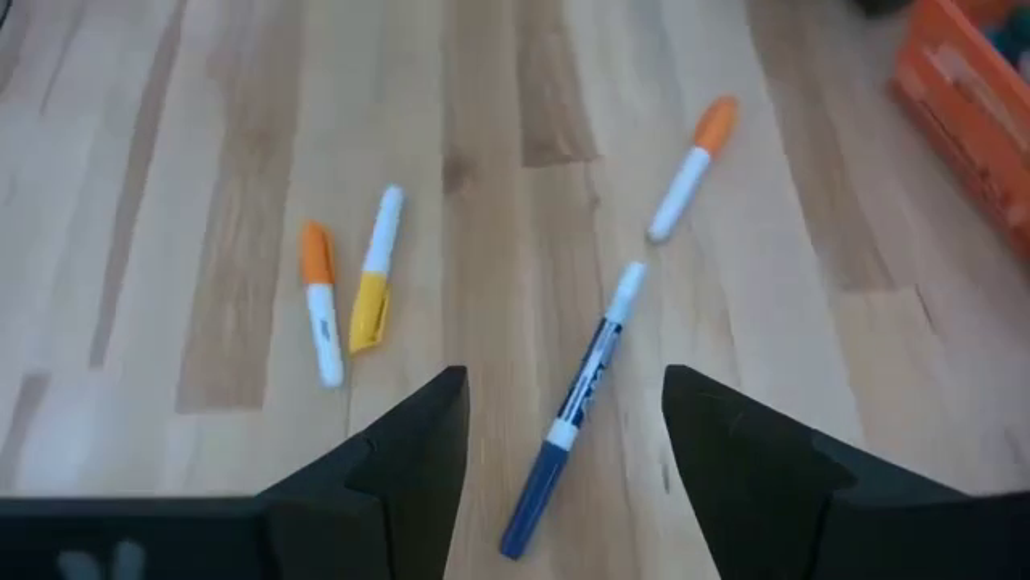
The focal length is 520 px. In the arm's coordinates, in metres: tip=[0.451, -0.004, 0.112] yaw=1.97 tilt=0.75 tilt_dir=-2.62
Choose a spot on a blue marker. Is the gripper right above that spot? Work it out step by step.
Blue marker: at (573, 410)
Going straight down, the gripper lands at: (572, 440)
Gap right in the picture ≈ 0.001 m
Gap up in the picture ≈ 0.012 m
Picture right, in the arm's axes = (cos(yaw), sin(yaw)) = (cos(1.97), sin(1.97)) = (-0.389, 0.921)
Picture up, in the arm's axes = (-sin(yaw), cos(yaw)) = (-0.921, -0.389)
Move = gap right × picture right + gap up × picture up = 0.001 × (-0.389, 0.921) + 0.012 × (-0.921, -0.389) = (-0.011, -0.004) m
Target = tip + move = (0.451, -0.004) + (-0.011, -0.004) = (0.440, -0.008) m
Distance to move = √((-0.011)² + (-0.004)²) = 0.012 m
Lined up (within 0.02 m)? 0.012 < 0.02, so yes
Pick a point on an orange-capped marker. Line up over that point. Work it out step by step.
Orange-capped marker: at (689, 166)
Going straight down, the gripper lands at: (572, 440)
Gap right in the picture ≈ 0.060 m
Gap up in the picture ≈ 0.127 m
Picture right, in the arm's axes = (cos(yaw), sin(yaw)) = (cos(1.97), sin(1.97)) = (-0.389, 0.921)
Picture up, in the arm's axes = (-sin(yaw), cos(yaw)) = (-0.921, -0.389)
Move = gap right × picture right + gap up × picture up = 0.060 × (-0.389, 0.921) + 0.127 × (-0.921, -0.389) = (-0.140, 0.006) m
Target = tip + move = (0.451, -0.004) + (-0.140, 0.006) = (0.311, 0.002) m
Distance to move = √((-0.140)² + 0.006²) = 0.140 m
Lined up to begin with (within 0.02 m)? 0.140 ≥ 0.02, so no
